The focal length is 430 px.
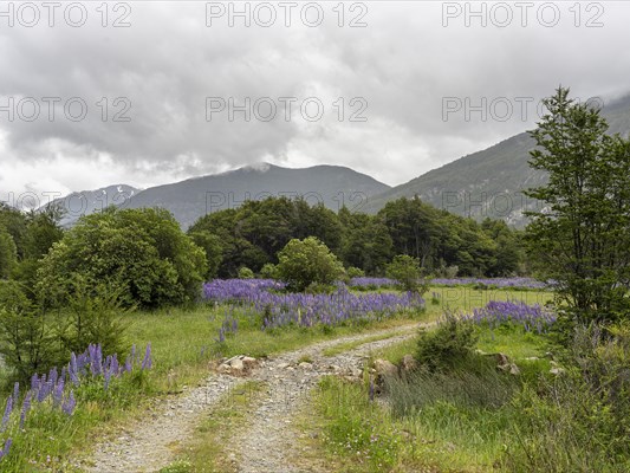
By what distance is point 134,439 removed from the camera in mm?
5736

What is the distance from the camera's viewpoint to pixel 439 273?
4508 centimetres

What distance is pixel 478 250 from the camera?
53.9 m

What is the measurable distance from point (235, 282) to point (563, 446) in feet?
81.5

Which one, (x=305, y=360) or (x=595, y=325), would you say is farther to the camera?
(x=305, y=360)

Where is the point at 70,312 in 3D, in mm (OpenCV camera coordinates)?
(-4549, 1422, 8051)

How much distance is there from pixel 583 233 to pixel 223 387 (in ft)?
28.5

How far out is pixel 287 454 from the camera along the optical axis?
5.38 m

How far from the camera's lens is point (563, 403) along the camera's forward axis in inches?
242

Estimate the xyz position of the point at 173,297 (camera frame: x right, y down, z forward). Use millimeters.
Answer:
(-6225, 2682, 18941)

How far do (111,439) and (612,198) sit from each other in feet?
35.6

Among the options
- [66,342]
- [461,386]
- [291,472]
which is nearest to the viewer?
[291,472]

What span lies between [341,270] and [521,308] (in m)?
10.1

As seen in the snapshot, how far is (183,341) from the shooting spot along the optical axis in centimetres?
1196

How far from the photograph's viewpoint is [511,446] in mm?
5697

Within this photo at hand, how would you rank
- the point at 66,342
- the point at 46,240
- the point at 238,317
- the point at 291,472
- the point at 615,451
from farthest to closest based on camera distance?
the point at 46,240, the point at 238,317, the point at 66,342, the point at 615,451, the point at 291,472

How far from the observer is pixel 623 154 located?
948cm

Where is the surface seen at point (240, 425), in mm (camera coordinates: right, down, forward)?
(-1106, 2808, 6399)

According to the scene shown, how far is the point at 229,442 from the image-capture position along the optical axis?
565cm

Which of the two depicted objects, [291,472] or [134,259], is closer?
[291,472]

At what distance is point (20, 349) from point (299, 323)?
28.8 ft

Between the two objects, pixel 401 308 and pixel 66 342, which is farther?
pixel 401 308

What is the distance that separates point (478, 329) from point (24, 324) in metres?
12.2
